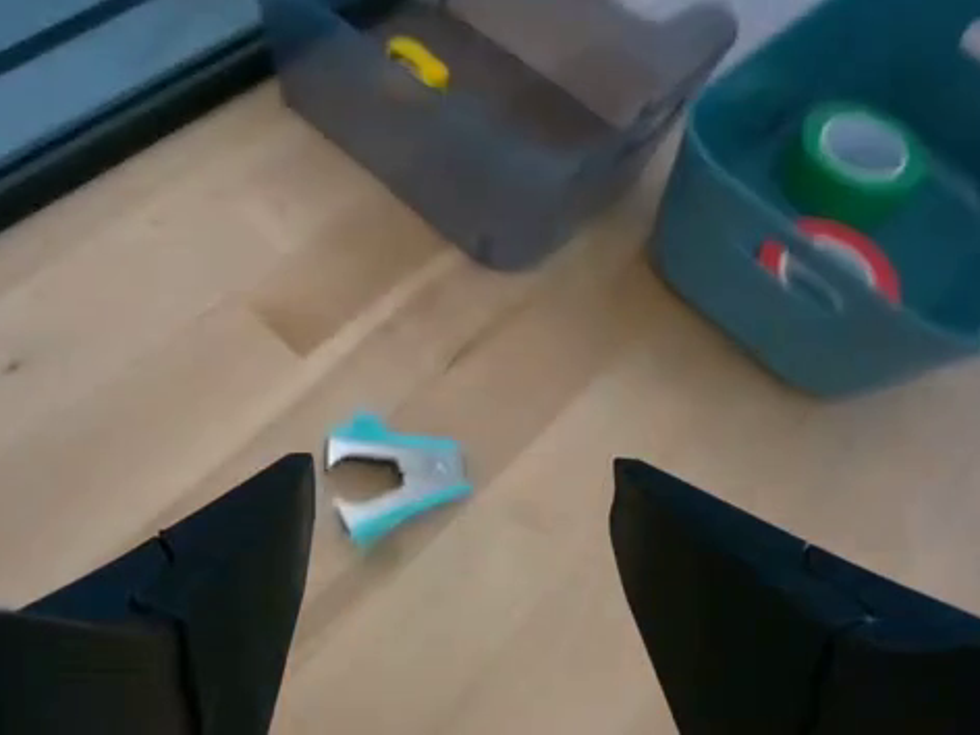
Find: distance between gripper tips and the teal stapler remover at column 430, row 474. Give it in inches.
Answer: 5.9 inches.
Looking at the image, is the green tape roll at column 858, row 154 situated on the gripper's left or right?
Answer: Right.
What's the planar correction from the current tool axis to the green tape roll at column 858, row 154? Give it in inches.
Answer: Right 8.8 inches, up 1.7 inches.
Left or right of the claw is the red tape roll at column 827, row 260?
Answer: Right.
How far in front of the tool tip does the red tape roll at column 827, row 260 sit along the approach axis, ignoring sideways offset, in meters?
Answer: 0.137 meters.
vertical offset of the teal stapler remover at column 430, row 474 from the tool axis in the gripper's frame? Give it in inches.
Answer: Down 2.8 inches.
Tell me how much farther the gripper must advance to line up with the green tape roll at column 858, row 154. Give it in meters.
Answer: 0.257 meters.
